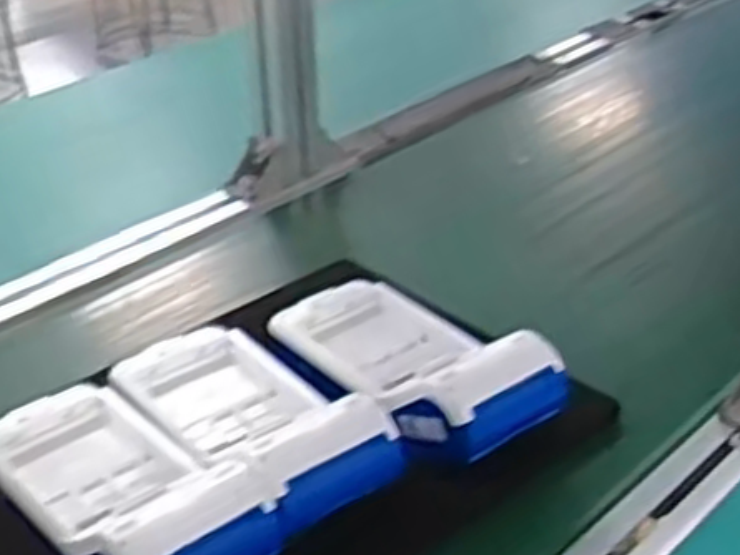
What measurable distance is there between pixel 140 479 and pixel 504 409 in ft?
0.640

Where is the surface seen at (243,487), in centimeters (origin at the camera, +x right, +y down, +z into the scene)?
(-5.9, 9.9, 51.4)

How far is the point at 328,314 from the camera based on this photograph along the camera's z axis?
730 millimetres

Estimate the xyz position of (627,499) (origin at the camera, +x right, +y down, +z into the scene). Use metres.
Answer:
(0.145, 0.125, 0.603)

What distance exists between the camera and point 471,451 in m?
0.566

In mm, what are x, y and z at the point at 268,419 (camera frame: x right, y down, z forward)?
(-56, 80, 609)

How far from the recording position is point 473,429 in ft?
1.852

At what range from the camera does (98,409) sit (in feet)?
2.052

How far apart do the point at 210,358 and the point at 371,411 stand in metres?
0.149

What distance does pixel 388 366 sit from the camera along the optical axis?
0.660 m

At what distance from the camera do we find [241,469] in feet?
1.711

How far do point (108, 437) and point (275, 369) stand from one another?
106mm

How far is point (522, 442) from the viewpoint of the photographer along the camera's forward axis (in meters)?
0.629

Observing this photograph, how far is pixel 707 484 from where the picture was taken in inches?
24.02

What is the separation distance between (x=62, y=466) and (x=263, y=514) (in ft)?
0.457

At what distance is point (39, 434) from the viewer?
609 mm
